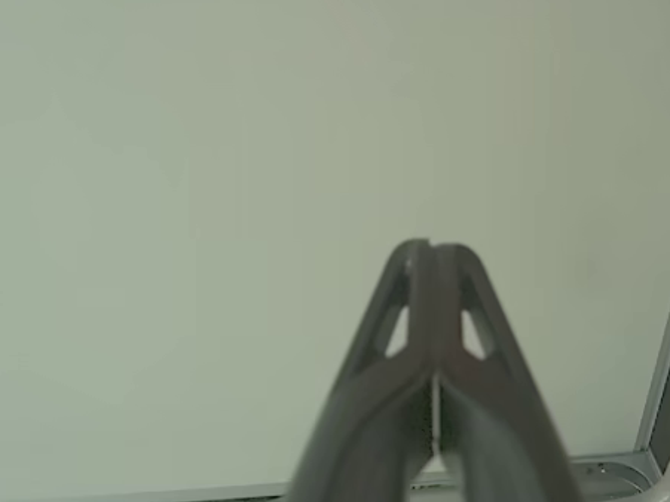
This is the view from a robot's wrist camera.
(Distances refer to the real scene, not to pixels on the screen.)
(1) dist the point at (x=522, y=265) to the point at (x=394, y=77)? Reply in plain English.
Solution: I'd say 27.6 cm.
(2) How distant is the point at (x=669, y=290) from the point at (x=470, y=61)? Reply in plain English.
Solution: Best guess: 39.5 cm.
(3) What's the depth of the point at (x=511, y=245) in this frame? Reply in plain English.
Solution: Maybe 81.6 cm.
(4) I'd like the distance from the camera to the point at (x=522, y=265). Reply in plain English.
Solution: Its depth is about 83.3 cm.
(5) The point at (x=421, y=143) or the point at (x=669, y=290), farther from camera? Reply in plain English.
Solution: Probably the point at (x=669, y=290).
